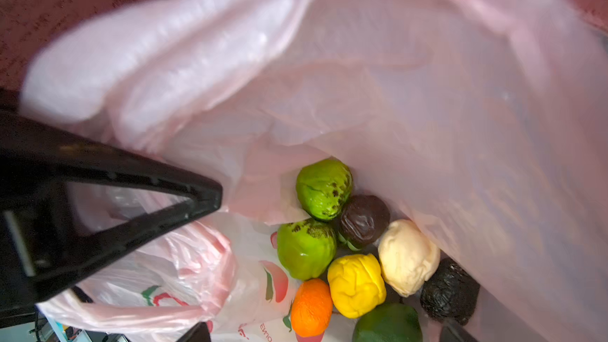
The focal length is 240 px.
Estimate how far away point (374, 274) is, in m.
0.26
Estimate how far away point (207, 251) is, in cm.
14.0
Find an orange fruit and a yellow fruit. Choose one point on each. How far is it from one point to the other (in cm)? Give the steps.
Orange fruit: pixel (312, 303), depth ≈ 27.0 cm
Yellow fruit: pixel (354, 272), depth ≈ 26.1 cm
Difference in the image plane ≈ 5.9 cm
Depth difference = 27.0 − 26.1 = 0.9 cm
Total distance = √(difference in the image plane² + depth difference²) = √(5.9² + 0.9²) = 6.0 cm
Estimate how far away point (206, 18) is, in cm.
6.8
